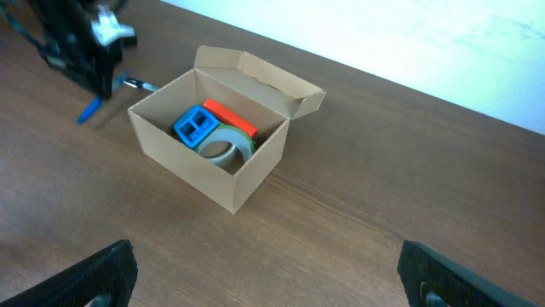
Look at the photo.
- In the image, does the blue block at pixel (197, 123) appear to the left of the gripper? True or false?
- true
- Will a move to the left bring the gripper farther from the white tape roll at pixel (227, 133)? True or false?
- false
